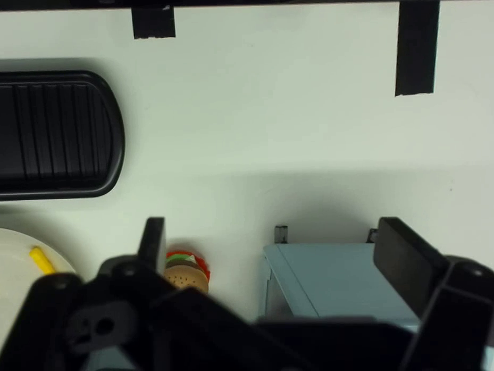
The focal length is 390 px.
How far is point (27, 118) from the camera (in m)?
0.481
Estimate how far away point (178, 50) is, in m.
0.471
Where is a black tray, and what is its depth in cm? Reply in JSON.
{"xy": [13, 134], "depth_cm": 48.5}
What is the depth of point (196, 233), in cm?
53.7
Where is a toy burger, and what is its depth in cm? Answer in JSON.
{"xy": [185, 273], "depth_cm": 49.2}
